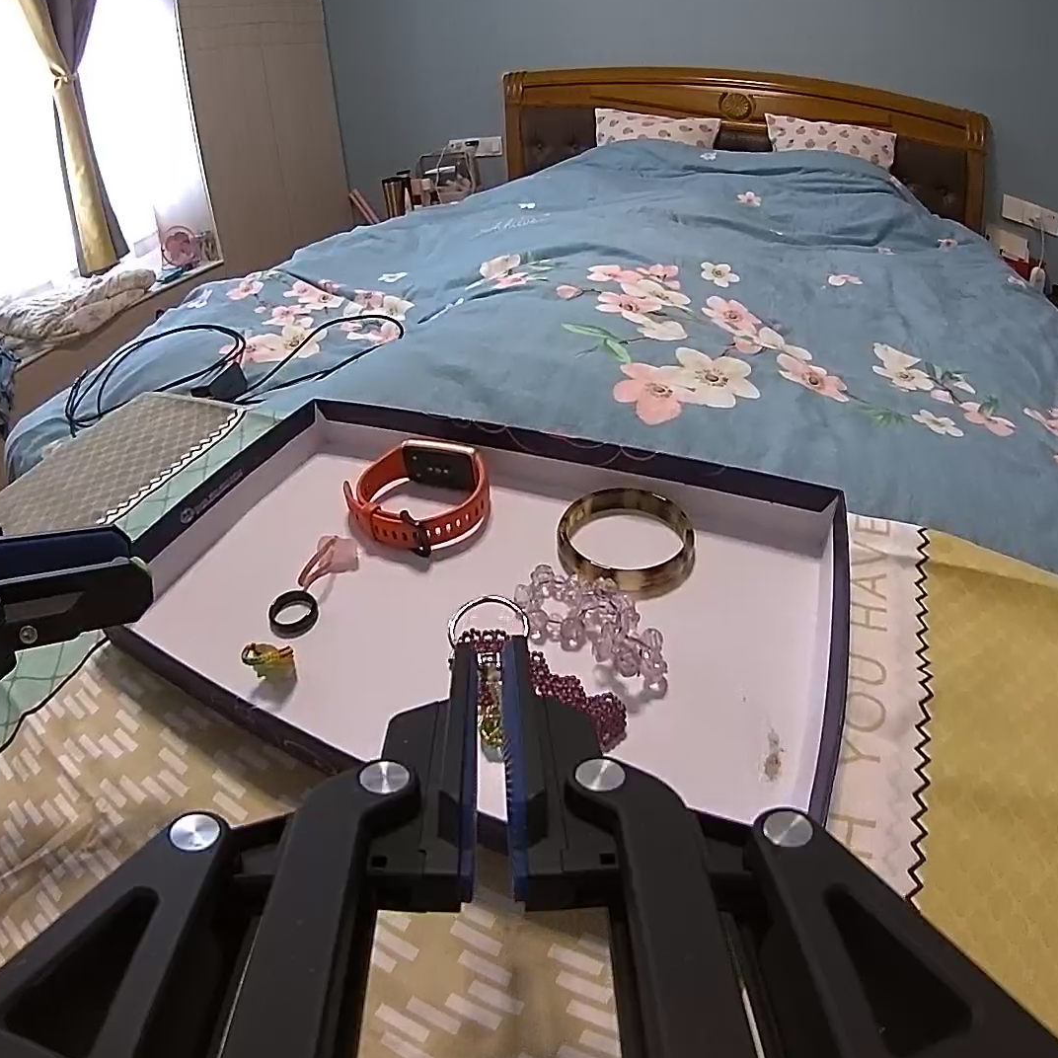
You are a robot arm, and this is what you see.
Input: Quick check: width of the orange silicone watch at (422, 463), in inches?
Output: 2.7 inches
Input: From this vantage point, how far off is the orange silicone watch at (422, 463), in inches?
Output: 12.2 inches
Input: How far does the camera sit from the tray at (746, 725), in inches?
Output: 7.5 inches
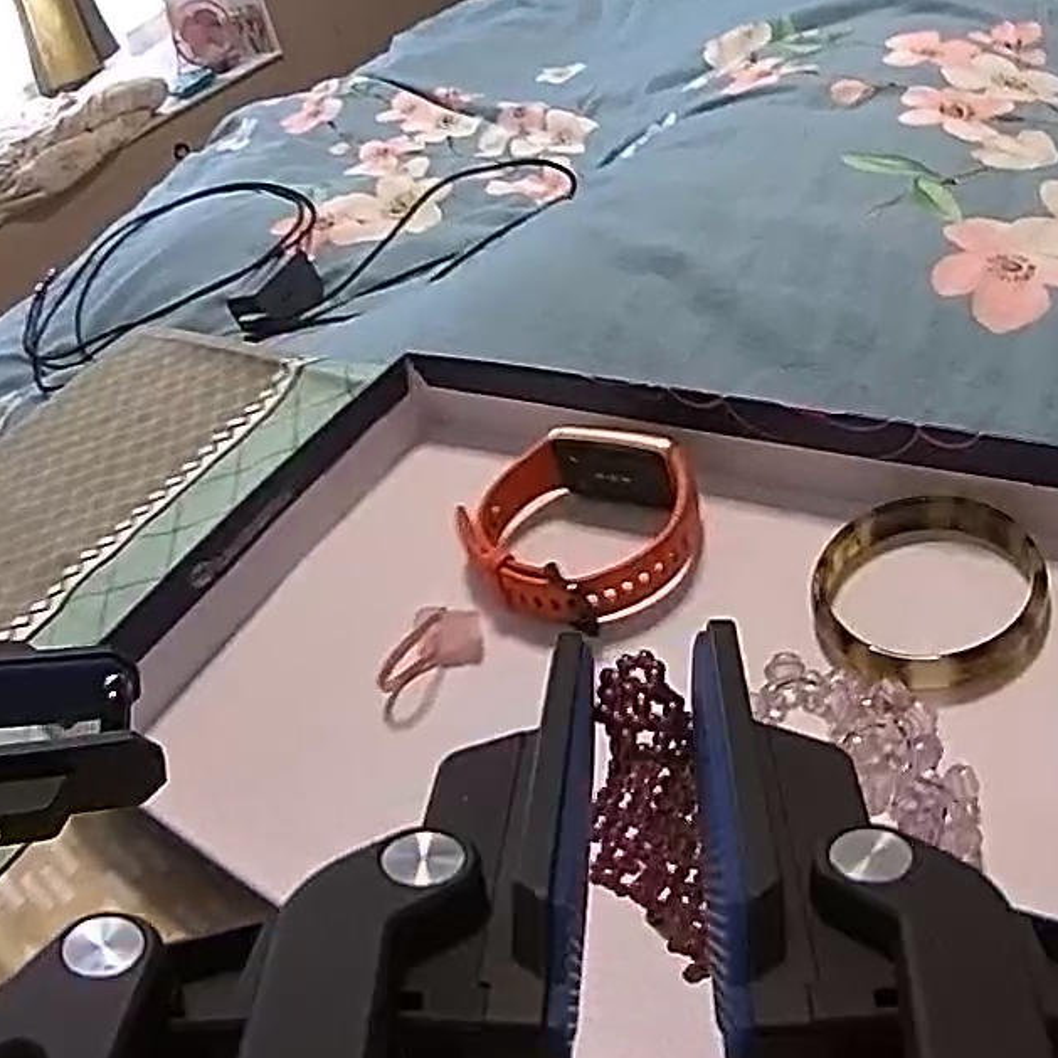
Input: Quick check: width of the orange watch at (577, 463), in inches?
Output: 2.6 inches
Input: From this vantage point, how far off is the orange watch at (577, 463), in inches?
Output: 12.4 inches
